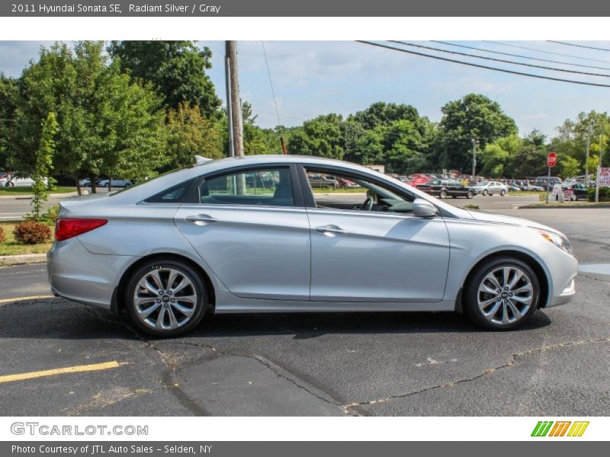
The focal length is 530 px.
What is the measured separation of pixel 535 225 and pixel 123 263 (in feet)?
12.5

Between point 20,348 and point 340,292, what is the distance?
2719mm

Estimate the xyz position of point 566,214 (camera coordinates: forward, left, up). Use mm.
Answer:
(20953, -10362, 558)

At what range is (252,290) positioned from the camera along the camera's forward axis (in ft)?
15.2

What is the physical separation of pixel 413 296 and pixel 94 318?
3108mm

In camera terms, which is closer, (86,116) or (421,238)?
(421,238)

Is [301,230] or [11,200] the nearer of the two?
[301,230]

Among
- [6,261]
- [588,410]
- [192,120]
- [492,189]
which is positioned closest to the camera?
[588,410]

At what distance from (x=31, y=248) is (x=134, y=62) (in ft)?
138

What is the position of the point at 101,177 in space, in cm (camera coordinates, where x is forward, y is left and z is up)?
(1998, 770, 194)

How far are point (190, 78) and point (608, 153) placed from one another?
51687mm

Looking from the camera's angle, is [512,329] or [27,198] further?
[27,198]

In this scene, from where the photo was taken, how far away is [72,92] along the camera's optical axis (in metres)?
16.5

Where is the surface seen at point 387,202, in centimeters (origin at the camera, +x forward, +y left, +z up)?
(499, -78, 24)

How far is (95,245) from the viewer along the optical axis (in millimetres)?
4504

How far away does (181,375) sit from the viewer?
3.82 meters

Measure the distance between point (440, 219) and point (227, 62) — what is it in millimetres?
9852

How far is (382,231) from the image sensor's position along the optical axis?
4676 millimetres

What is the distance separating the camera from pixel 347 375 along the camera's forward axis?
12.6 feet

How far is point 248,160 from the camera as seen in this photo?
4898 mm

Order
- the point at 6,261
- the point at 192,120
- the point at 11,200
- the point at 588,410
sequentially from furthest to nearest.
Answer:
1. the point at 192,120
2. the point at 11,200
3. the point at 6,261
4. the point at 588,410

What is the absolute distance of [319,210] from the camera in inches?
187

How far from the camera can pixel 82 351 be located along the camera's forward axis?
14.2ft
